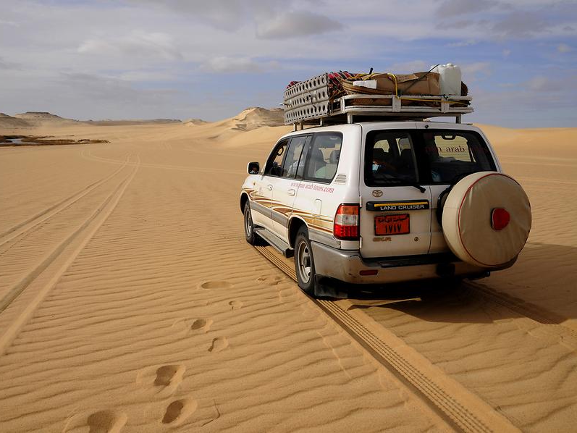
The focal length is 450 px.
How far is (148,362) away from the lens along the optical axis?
359 cm

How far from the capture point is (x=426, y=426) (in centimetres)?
277

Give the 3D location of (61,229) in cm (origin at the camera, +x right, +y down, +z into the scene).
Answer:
(-451, 27, 890)

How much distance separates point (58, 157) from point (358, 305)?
114 ft

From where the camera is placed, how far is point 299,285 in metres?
5.16

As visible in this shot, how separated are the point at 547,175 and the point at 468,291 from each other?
14.0m

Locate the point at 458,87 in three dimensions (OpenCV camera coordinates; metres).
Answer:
(1.89, -1.43, 5.01)

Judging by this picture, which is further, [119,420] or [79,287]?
[79,287]

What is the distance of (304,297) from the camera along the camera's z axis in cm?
501

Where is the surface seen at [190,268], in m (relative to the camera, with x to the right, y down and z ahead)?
(-1.35, 0.72, 6.15)

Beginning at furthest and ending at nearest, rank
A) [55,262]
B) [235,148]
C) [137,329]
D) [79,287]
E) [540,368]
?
[235,148] → [55,262] → [79,287] → [137,329] → [540,368]

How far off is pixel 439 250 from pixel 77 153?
40.6 meters

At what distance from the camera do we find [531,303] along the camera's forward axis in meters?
4.75

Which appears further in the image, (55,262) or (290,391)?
(55,262)

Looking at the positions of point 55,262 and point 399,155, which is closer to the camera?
point 399,155

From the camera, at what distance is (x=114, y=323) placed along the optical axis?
437cm

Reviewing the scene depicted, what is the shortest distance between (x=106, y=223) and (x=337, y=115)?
619cm

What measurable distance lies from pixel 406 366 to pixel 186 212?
8039 millimetres

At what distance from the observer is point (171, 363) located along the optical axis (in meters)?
3.56

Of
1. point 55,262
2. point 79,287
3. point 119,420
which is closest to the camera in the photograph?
point 119,420

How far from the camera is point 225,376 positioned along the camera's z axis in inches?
133

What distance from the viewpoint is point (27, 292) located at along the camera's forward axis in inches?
206

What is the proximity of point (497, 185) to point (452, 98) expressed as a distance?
1.38m
